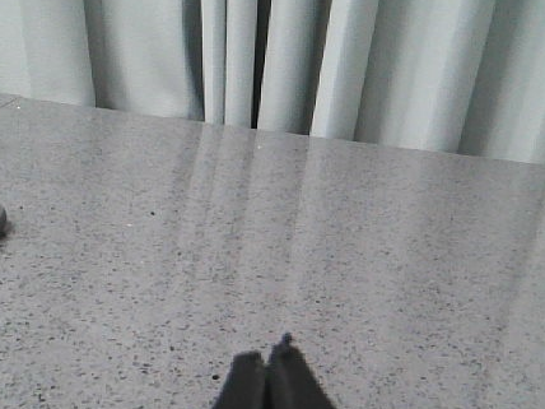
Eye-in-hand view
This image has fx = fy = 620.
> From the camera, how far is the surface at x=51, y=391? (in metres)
0.239 metres
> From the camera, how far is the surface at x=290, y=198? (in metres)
0.477 metres
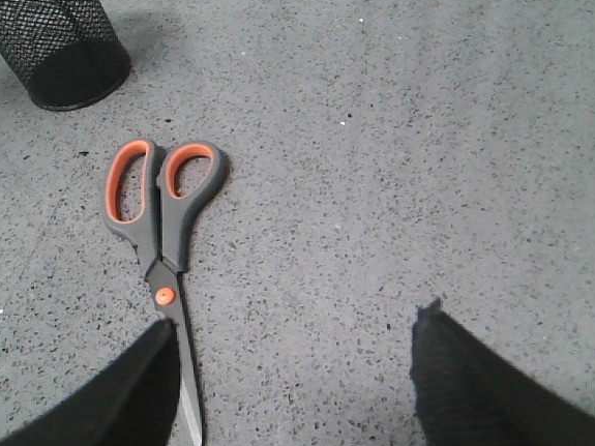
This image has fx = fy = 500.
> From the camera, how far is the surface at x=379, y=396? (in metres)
0.237 metres
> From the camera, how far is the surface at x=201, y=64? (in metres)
0.399 metres
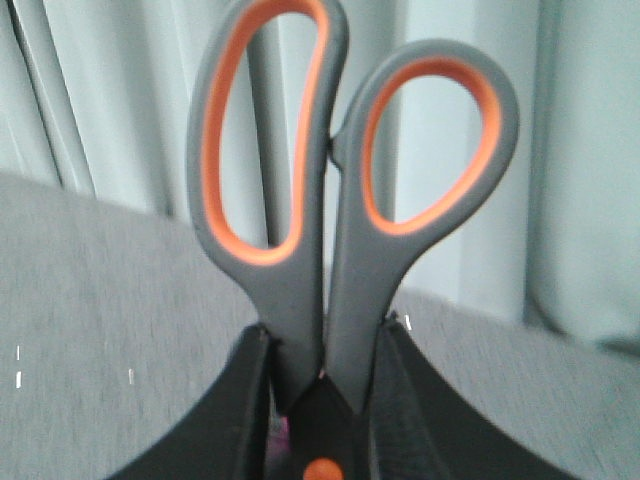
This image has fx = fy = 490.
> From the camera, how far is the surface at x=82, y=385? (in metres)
0.384 metres
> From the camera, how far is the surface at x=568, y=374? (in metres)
0.408 metres
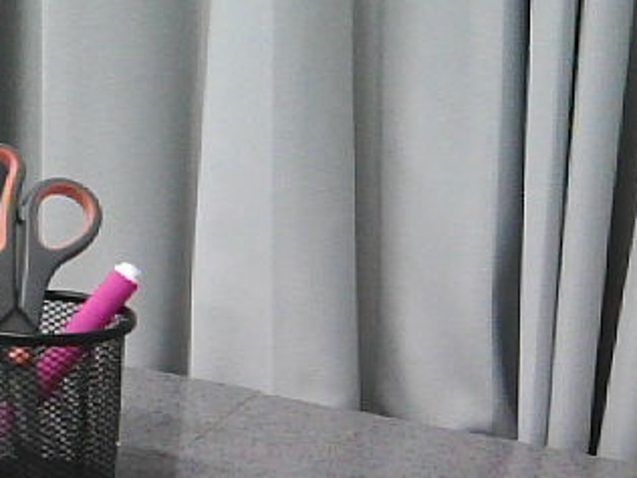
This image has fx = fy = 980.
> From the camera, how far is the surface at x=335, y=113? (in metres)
0.682 metres
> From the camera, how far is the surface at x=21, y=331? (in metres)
0.520 metres
